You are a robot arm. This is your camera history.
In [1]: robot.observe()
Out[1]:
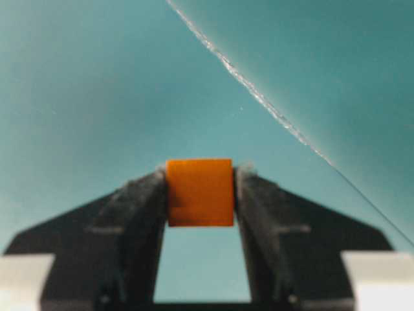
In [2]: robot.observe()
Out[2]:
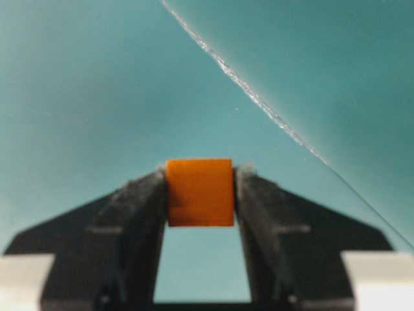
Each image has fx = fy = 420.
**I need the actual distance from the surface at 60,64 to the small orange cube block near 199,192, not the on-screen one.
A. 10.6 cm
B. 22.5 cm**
B

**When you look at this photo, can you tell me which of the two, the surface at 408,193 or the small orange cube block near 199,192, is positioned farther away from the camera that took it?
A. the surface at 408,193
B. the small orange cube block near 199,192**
A

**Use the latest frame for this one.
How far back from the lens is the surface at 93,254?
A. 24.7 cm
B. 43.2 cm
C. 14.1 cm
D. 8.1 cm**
D

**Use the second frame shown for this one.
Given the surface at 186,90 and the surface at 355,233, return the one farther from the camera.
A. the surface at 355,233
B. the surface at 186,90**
B

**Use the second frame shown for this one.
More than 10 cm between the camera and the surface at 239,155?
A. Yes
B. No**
A

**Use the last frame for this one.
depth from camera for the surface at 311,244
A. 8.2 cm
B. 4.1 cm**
A

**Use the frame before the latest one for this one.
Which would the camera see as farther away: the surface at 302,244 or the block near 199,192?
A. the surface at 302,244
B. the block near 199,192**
B

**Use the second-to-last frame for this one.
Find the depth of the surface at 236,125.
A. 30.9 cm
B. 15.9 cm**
A

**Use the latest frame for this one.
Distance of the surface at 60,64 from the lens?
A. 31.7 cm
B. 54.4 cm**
A

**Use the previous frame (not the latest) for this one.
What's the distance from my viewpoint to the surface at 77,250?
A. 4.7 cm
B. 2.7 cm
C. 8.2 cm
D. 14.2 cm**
C

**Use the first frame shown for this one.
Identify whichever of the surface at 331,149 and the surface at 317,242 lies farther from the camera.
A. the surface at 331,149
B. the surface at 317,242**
A

